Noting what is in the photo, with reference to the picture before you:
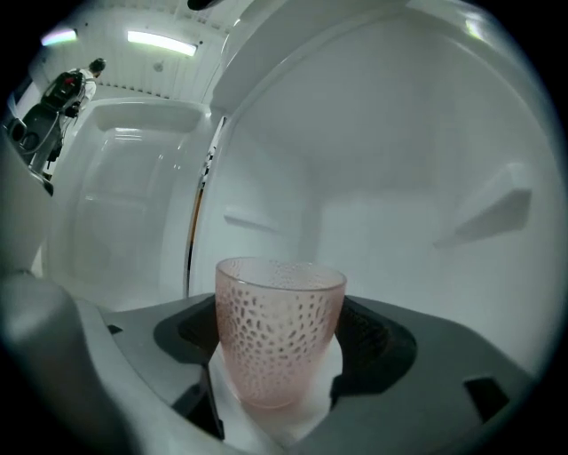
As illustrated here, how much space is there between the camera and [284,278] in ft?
0.325

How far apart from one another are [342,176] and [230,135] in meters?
0.184

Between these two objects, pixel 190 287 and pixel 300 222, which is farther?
pixel 300 222

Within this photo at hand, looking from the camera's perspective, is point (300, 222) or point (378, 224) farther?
point (300, 222)

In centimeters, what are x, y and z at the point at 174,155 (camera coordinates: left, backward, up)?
(16.6, -15.2, 10.9)

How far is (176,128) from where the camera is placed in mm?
152

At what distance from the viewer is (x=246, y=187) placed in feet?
0.608

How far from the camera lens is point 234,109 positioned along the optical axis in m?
0.154

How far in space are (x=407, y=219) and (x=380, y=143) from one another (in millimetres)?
122

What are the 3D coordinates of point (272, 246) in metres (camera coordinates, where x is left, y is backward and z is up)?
(0.020, -0.214, -0.029)

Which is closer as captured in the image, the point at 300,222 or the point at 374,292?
the point at 374,292

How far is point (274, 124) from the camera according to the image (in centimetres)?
17.6

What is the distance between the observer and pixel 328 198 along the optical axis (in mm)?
216

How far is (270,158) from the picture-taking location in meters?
0.211

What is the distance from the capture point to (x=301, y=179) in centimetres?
24.7

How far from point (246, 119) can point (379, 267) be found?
27.6 cm

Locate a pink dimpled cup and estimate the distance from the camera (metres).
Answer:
[280,330], 0.047 metres

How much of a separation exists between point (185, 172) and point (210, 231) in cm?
8.9
